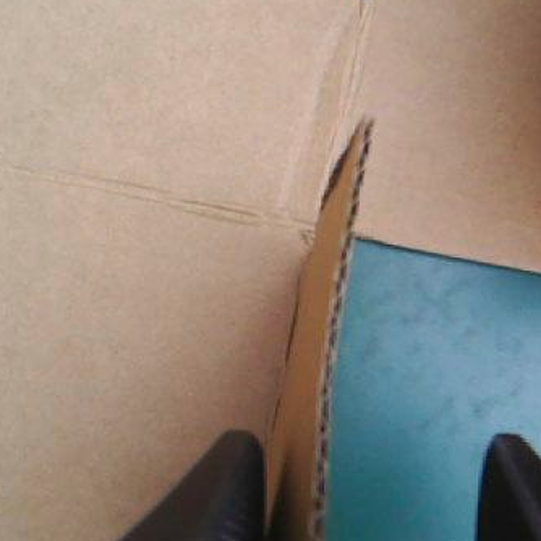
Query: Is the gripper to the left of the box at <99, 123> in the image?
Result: No
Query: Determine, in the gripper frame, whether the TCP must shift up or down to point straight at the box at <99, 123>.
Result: Up
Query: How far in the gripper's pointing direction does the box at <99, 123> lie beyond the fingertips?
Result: 9.0 cm
